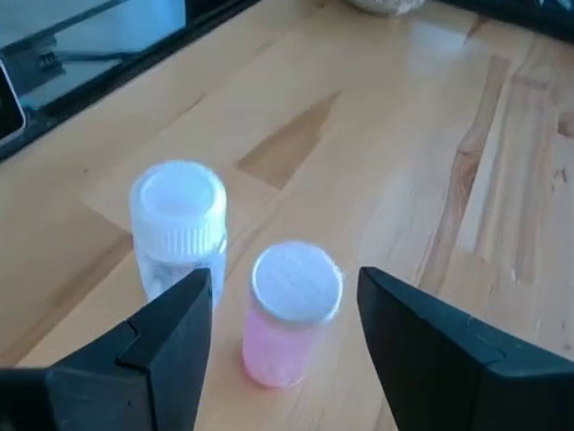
- How far does the white cap located at (289, 312) lie from the point of view of this shot?
Options: 0.109 meters | 0.058 meters
- 0.109 meters
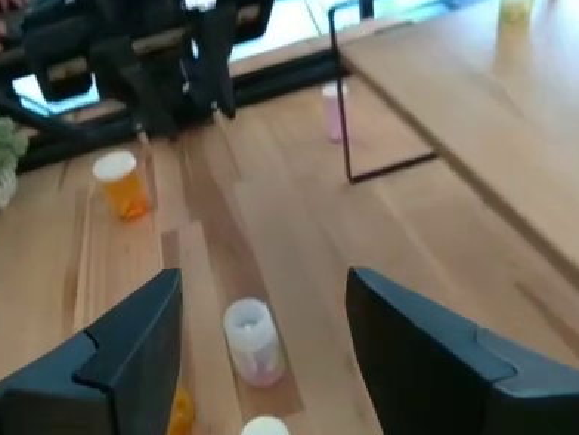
- How far does the spot at pixel (477, 318) lie from the point of view of this shot?
Options: 0.179 meters | 0.087 meters | 0.366 meters | 0.749 meters
- 0.366 meters
